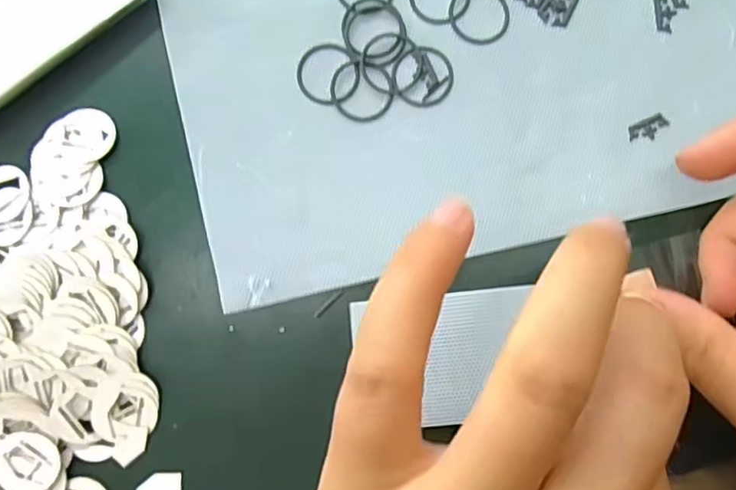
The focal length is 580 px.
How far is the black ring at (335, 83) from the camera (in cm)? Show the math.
Endpoints: (327, 42), (327, 106)
Real span ≈ 2.1 cm
Span in the image = 106 - 42 = 64 px
Distance from the camera = focal length · real span / span in the image = 580 · 2.1 / 64 = 19.0 cm
